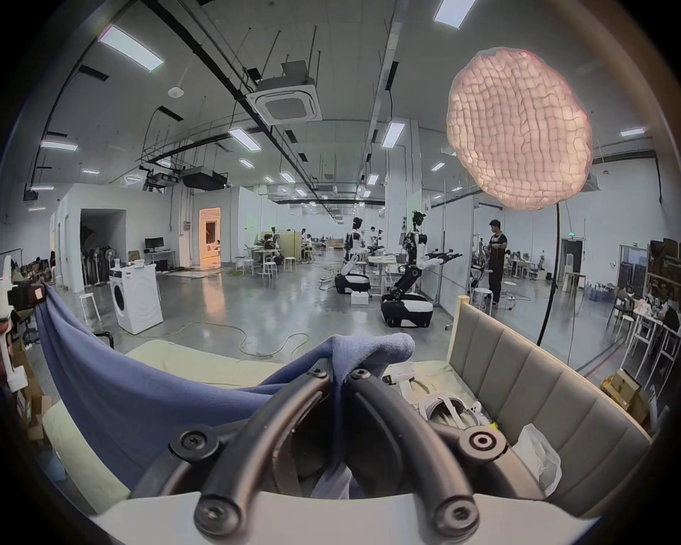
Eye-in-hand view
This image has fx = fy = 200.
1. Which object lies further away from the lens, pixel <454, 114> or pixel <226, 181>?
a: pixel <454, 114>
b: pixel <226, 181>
b
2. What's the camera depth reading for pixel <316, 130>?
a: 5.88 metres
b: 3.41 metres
a
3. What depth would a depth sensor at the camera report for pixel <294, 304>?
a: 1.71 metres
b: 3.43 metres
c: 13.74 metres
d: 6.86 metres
b
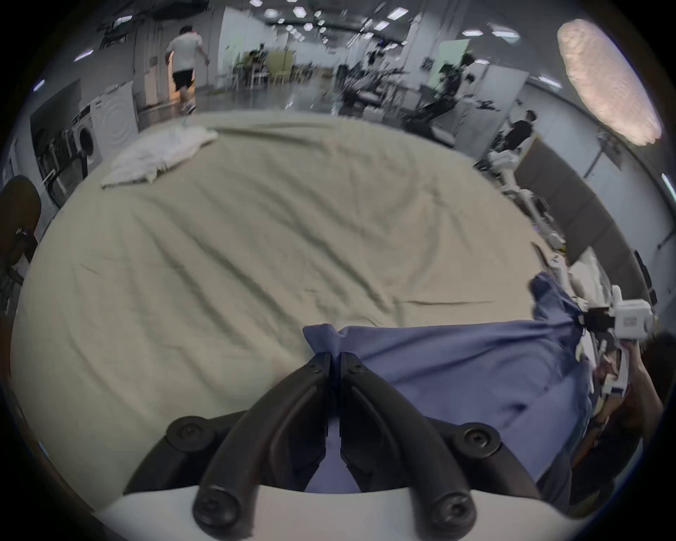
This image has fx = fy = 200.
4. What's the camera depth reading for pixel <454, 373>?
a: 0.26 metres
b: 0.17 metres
b
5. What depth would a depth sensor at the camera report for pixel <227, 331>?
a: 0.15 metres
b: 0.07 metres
a
